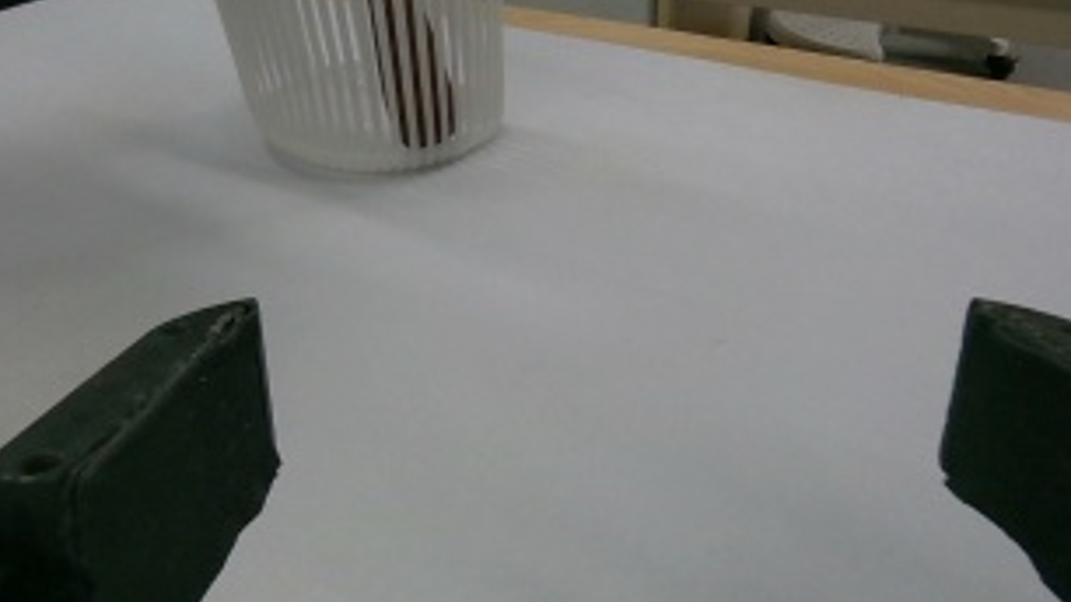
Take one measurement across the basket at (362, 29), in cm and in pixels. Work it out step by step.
Physical span ~ 11.8 cm
Edge pixels: (232, 54), (497, 7)
Span in pixels = sqrt((497 - 232)**2 + (54 - 7)**2) = 269 px
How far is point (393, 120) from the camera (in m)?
0.32
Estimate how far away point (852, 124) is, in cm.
36.8
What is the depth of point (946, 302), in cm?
25.7
